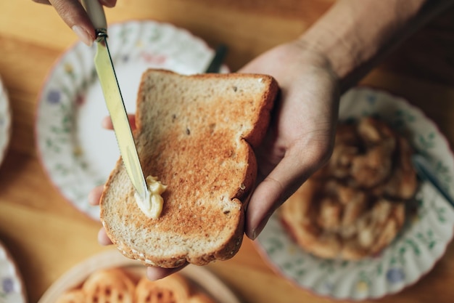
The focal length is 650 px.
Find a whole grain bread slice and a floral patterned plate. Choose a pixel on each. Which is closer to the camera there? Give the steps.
Whole grain bread slice: pixel (191, 166), depth ~ 43.1 cm
Floral patterned plate: pixel (86, 104), depth ~ 56.8 cm
Depths: 43.1 < 56.8
Answer: whole grain bread slice
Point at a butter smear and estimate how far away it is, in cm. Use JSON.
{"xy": [151, 198], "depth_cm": 41.4}
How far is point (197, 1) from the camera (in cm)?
57.3
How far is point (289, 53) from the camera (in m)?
0.499
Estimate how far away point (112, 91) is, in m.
0.421
